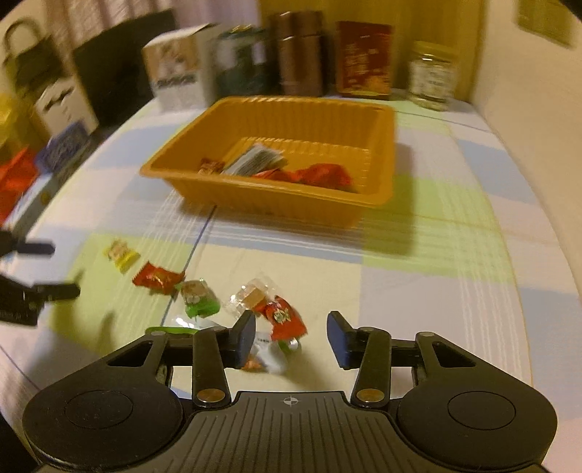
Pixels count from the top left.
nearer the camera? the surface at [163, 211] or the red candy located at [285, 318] red candy located at [285, 318]
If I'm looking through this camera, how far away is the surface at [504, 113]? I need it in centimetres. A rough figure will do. 36
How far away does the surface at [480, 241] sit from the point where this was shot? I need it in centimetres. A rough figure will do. 25
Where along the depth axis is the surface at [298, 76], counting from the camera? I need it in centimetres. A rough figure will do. 47
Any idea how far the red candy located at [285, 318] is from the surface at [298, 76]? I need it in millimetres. 479
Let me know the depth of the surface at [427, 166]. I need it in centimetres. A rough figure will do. 34
